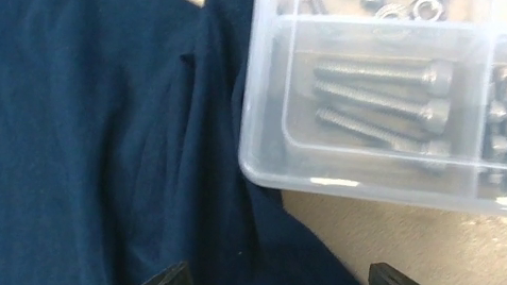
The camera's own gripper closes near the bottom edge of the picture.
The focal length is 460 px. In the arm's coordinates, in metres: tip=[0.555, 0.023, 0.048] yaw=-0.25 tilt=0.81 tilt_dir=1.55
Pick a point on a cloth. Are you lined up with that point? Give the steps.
Cloth: at (35, 81)
Where the gripper would land if it went straight down: (294, 262)
Error right in the image ≈ -0.114 m
Error up in the image ≈ 0.073 m
Image right, in the arm's axes = (cos(yaw), sin(yaw)) = (cos(-0.25), sin(-0.25)) = (0.969, -0.247)
Image up, in the arm's axes = (-sin(yaw), cos(yaw)) = (0.247, 0.969)
Move = error right * image right + error up * image up = -0.114 * (0.969, -0.247) + 0.073 * (0.247, 0.969) = (-0.092, 0.099) m
Goal = tip + move = (0.555, 0.023) + (-0.092, 0.099) = (0.463, 0.122) m
Length of the move = sqrt((-0.092)^2 + 0.099^2) = 0.135 m
Lined up (within 0.02 m)? 0.135 >= 0.02, so no
